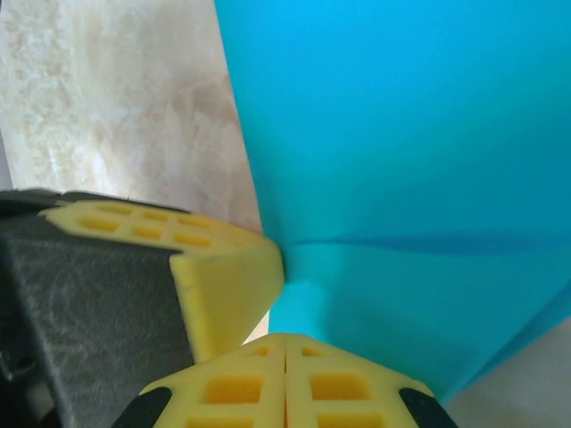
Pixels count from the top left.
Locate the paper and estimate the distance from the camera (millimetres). <401, 135>, 75 mm
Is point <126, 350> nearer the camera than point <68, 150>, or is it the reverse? point <126, 350>
